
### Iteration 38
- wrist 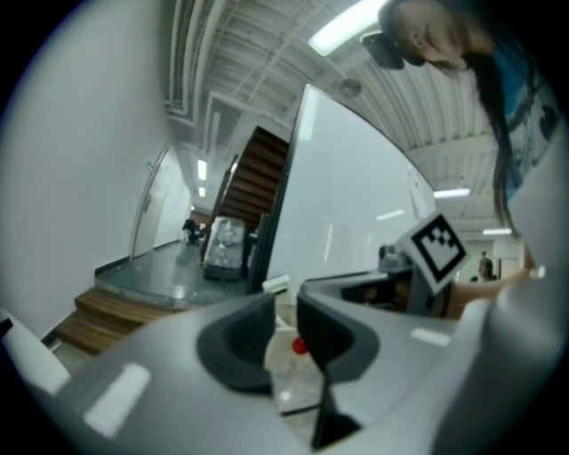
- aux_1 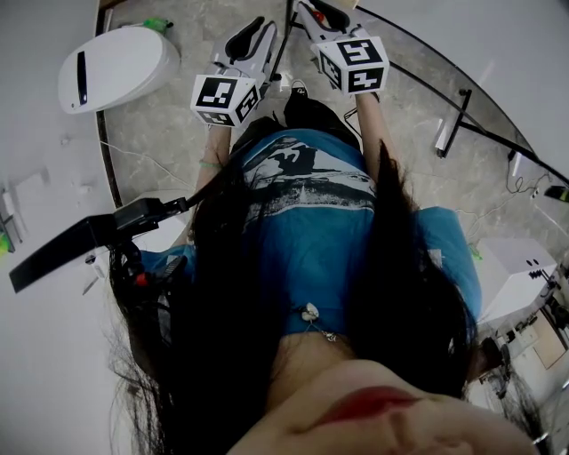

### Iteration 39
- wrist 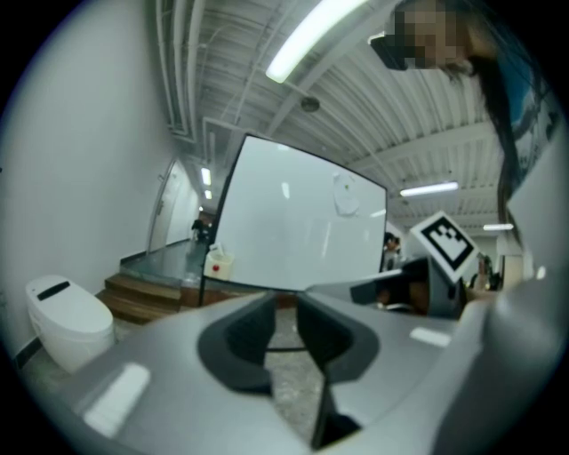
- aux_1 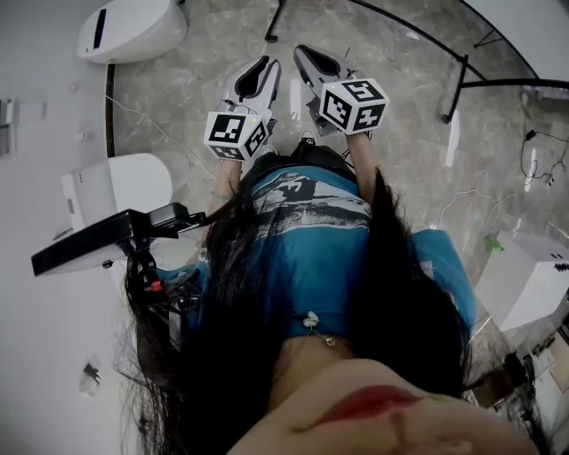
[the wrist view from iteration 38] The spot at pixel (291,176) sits 32 centimeters from the camera.
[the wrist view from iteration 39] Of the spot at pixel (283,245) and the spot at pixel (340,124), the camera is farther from the spot at pixel (340,124).
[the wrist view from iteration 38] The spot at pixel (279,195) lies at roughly 31 centimeters from the camera.
